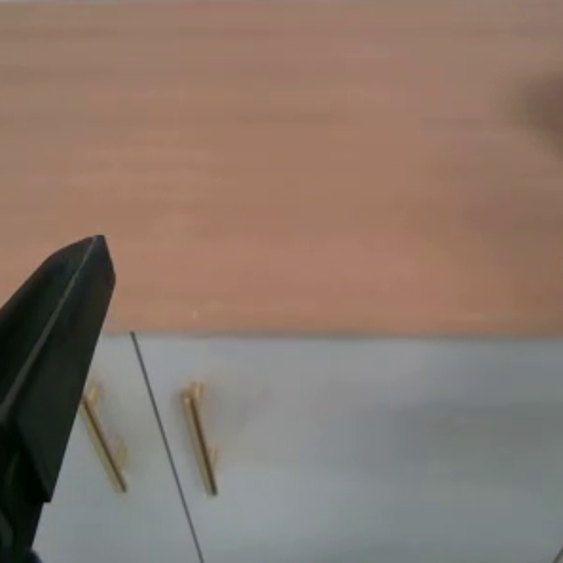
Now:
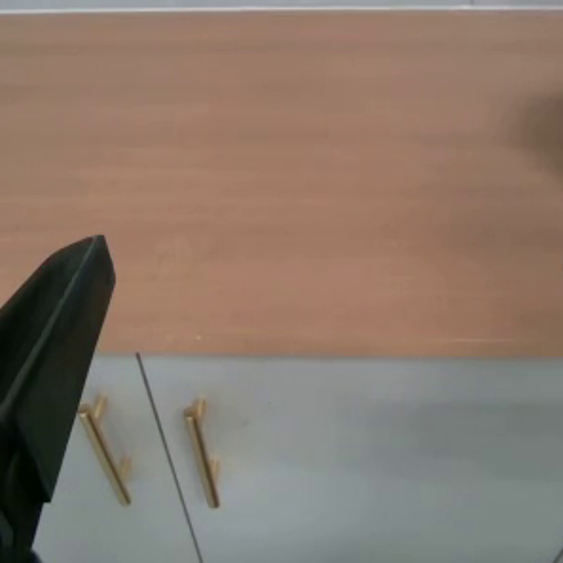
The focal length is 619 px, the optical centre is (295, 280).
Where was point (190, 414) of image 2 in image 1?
[187, 396]
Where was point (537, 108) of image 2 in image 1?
[541, 91]
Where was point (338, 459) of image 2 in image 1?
[339, 446]
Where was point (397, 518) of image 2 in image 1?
[399, 509]
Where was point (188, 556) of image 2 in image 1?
[187, 548]
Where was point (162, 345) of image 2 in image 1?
[157, 324]
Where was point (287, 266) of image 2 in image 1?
[286, 245]
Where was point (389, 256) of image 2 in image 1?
[391, 236]
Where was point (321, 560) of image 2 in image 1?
[322, 552]
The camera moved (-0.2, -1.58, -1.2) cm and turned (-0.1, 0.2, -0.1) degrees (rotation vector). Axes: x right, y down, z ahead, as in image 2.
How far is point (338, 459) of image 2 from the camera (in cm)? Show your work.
Same point in image 1: (339, 446)
Lens distortion: small
Without the rotation = (339, 446) rotated by (0.1, -0.2, 0.1) degrees = (337, 445)
Parallax in y = 445 − 459 = -14 px
Pixels from centre = 445 − 280 = 165 px
Depth = (focal length × move down − pixels from centre × move ahead) ÷ parallax = (619 × (-1.58) − 165 × (-1.2)) ÷ (-14) = (-978.02 − (-198)) ÷ (-14) = -780.02 ÷ (-14) = 55.7 cm
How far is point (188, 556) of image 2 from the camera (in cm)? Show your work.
Same point in image 1: (187, 548)
Lens distortion: small
Without the rotation = (187, 548) rotated by (0.1, -0.2, 0.1) degrees = (184, 547)
Parallax in y = 547 − 556 = -9 px, too small to triangulate
Depth ≈ 74.8 cm
